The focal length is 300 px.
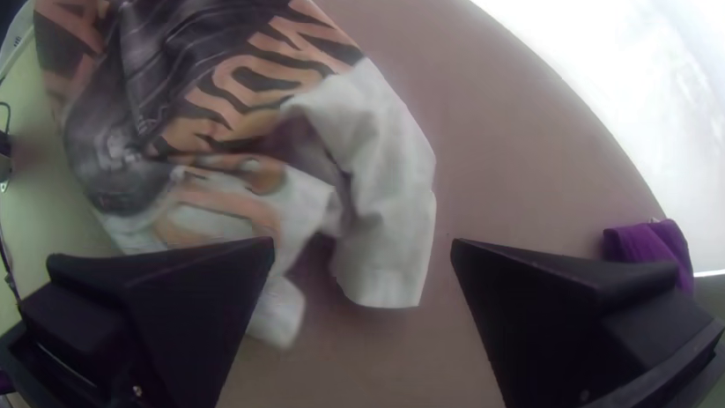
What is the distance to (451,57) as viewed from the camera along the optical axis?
0.949ft

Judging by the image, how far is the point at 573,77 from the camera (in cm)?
30.4

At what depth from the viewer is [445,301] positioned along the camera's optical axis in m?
0.25

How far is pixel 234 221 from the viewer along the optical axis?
0.16 meters

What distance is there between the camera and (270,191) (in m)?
0.17

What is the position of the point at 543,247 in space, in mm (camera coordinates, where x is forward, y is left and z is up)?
(266, -182, -49)

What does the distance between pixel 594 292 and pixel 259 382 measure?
0.885ft

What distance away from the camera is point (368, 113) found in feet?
0.58

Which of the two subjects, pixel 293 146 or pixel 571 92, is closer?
pixel 293 146

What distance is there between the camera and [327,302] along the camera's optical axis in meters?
0.24

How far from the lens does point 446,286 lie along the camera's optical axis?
25.3cm

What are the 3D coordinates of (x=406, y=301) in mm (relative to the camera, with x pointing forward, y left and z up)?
(225, -34, -76)

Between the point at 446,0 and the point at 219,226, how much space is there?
1.165 feet

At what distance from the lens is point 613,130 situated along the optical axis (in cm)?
29.9

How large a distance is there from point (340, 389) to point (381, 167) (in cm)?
19.6

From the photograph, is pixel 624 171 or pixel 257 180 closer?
pixel 257 180

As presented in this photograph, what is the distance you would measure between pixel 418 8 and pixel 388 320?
13.21 inches

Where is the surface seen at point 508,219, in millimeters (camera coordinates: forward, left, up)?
(267, -140, -18)

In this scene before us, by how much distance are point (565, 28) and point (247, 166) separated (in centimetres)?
47.2

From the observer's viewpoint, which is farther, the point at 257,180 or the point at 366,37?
the point at 366,37

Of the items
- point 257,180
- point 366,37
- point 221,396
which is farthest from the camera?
point 366,37

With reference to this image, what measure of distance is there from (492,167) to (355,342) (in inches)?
8.04

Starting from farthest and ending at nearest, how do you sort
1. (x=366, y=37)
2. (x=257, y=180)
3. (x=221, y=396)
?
(x=366, y=37), (x=221, y=396), (x=257, y=180)
